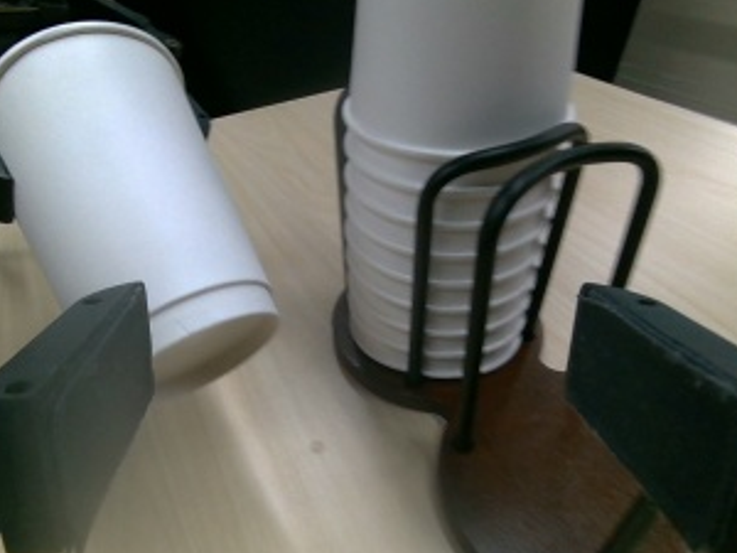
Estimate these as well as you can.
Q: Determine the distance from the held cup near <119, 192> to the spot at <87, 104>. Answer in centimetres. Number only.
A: 3.1
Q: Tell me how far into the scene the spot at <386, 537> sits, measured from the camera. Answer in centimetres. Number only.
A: 20.5
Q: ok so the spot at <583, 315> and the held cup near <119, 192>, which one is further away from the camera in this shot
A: held cup near <119, 192>
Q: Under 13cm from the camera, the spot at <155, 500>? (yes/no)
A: No.
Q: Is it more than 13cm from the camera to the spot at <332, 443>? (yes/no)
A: Yes.
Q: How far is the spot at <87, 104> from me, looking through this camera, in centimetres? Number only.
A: 15.3
